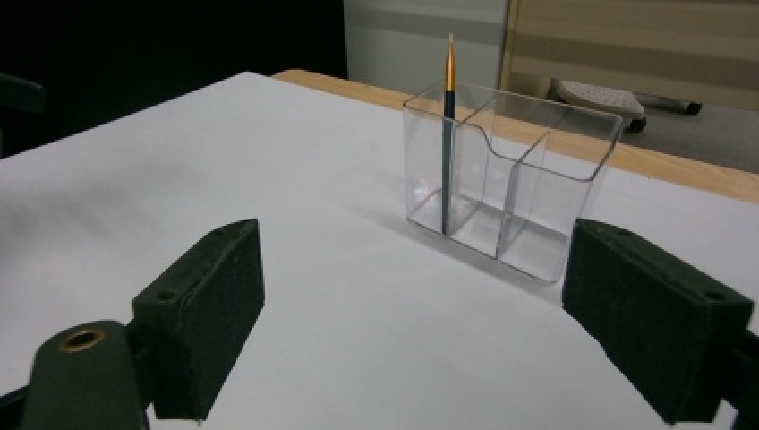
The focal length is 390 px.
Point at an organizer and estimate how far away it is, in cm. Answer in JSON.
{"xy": [530, 144], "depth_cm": 27.4}
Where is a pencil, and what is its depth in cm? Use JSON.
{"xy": [450, 103], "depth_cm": 27.9}
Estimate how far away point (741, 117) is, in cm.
167.3
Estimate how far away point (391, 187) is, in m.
0.37
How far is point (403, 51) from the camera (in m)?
1.64
